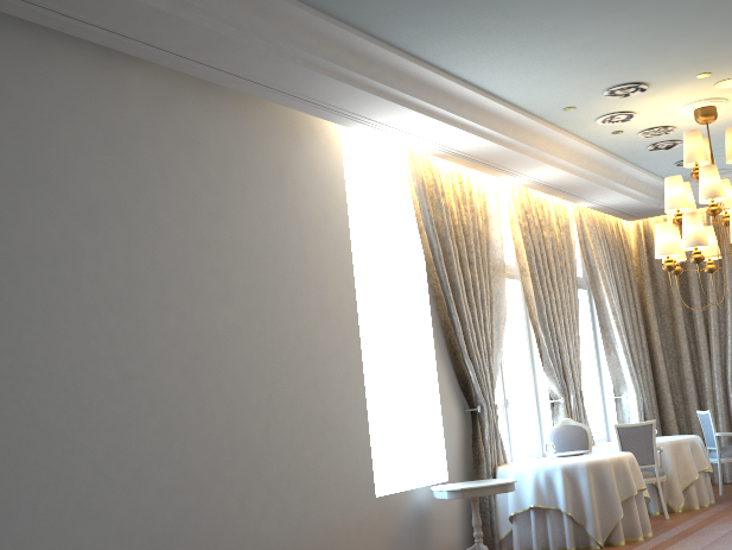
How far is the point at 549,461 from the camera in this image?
35.0 ft

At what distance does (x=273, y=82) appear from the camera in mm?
8071

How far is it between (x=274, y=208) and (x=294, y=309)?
0.85 m

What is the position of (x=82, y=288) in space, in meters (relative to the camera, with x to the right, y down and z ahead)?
(-1.81, 0.08, 6.83)

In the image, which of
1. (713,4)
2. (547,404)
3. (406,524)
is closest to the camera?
(713,4)

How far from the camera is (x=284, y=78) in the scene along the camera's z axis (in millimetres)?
8012

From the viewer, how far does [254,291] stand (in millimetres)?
8328

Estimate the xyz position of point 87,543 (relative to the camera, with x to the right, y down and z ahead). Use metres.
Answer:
(-1.70, 1.64, 6.55)

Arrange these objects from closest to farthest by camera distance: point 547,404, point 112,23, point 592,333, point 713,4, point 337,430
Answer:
point 112,23 < point 713,4 < point 337,430 < point 547,404 < point 592,333

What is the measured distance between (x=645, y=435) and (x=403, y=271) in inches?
137

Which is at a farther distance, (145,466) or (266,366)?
(266,366)

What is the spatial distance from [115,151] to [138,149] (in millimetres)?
227

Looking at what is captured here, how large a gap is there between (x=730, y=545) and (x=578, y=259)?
655cm

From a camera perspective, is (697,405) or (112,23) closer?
(112,23)

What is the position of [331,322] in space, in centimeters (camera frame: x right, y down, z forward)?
(-30, 41, 917)

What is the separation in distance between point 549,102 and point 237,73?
3.68 m

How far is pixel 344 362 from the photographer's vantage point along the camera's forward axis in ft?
30.3

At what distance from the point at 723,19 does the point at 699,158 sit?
2.40 m

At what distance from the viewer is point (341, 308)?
368 inches

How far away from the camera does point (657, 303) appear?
52.7ft

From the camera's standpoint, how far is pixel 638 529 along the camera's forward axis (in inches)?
405

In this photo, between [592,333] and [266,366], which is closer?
[266,366]

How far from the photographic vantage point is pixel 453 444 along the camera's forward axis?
35.1 feet
